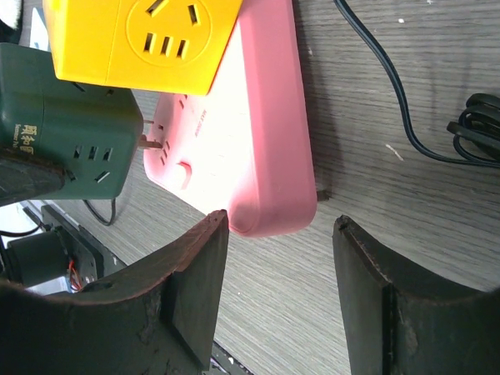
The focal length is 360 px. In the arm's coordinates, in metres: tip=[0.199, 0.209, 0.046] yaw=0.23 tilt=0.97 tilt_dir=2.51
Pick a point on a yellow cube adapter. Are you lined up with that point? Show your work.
Yellow cube adapter: at (139, 28)
Where the gripper would land if lowered vertically: (279, 223)
Offset right in the image ≈ -0.027 m
Offset up in the image ≈ 0.074 m
Image right, in the arm's axes = (cos(yaw), sin(yaw)) = (cos(0.23), sin(0.23)) = (0.974, 0.228)
Image up, in the arm's axes = (-sin(yaw), cos(yaw)) = (-0.228, 0.974)
Move = offset right * image right + offset up * image up = -0.027 * (0.974, 0.228) + 0.074 * (-0.228, 0.974) = (-0.043, 0.066) m
Target = tip + move = (0.199, 0.209) + (-0.043, 0.066) = (0.156, 0.275) m
Length of the move = sqrt((-0.043)^2 + 0.066^2) = 0.079 m
Lined up (within 0.02 m)? 0.079 >= 0.02, so no
